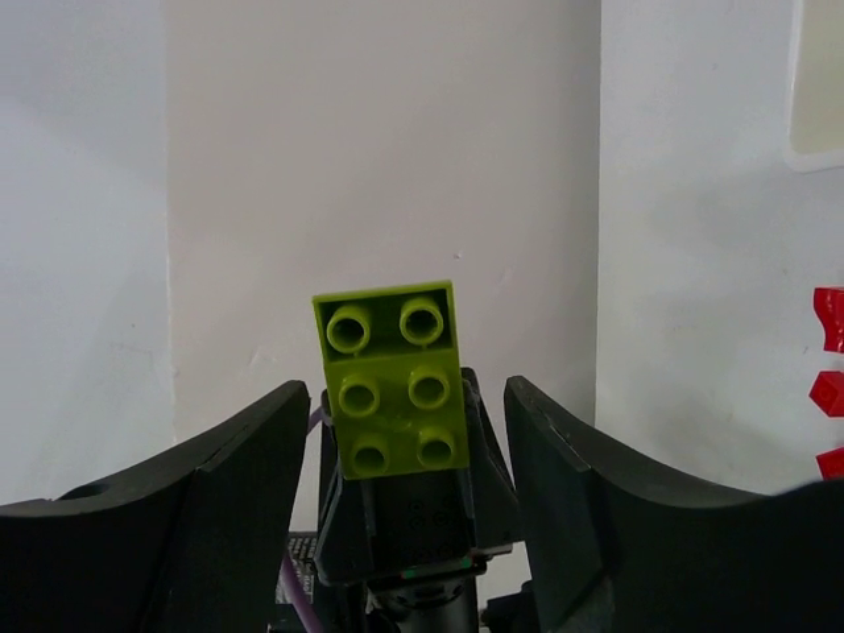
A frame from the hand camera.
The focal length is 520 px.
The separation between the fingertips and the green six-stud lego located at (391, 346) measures 2.1 centimeters.
